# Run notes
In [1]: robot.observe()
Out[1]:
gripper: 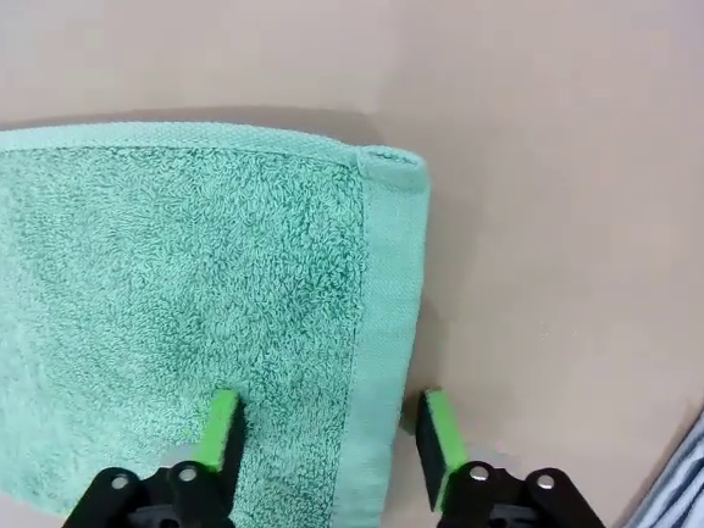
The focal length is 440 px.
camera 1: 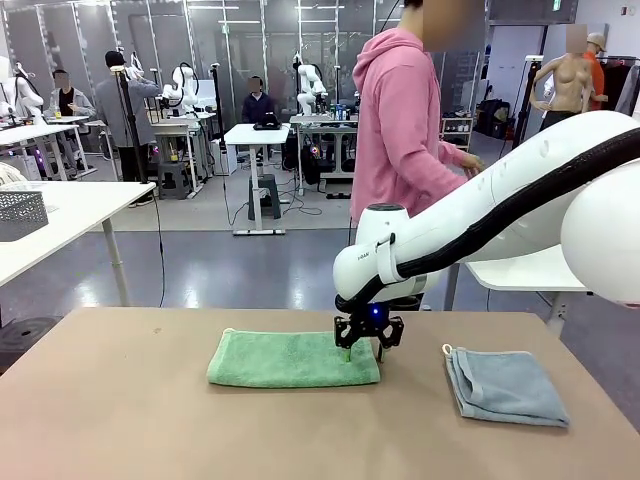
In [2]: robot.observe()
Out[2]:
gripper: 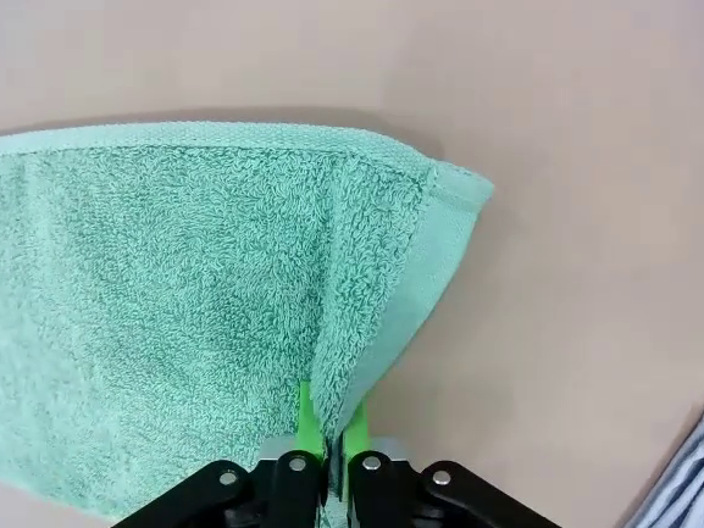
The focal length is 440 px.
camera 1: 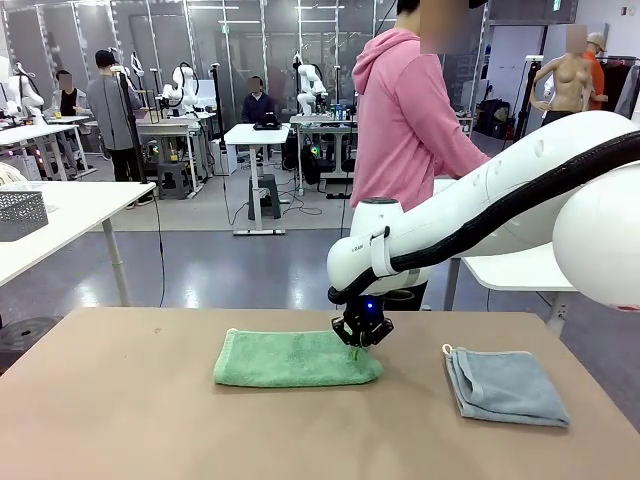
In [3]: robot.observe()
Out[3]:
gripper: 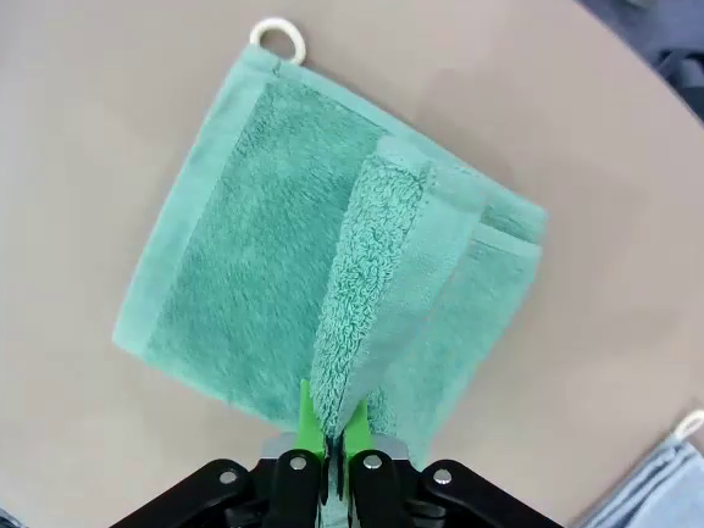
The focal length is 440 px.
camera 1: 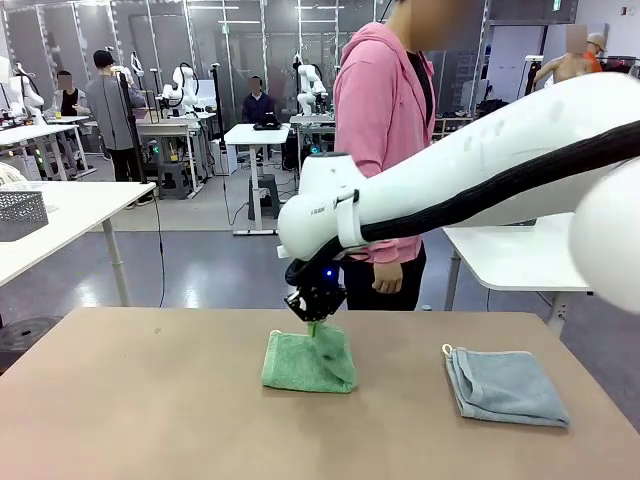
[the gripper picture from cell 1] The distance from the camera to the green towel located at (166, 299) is 13.3 centimetres.
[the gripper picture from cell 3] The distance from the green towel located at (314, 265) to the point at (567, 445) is 22.1 centimetres.
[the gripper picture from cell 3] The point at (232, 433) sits 26.2 centimetres from the camera.
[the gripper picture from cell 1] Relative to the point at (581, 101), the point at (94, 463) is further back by 3.2 centimetres.
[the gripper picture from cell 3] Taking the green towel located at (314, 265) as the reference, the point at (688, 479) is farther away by 5.8 centimetres.
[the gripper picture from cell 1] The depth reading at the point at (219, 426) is 11.4 centimetres.
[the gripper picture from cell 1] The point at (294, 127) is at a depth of 12.0 centimetres.
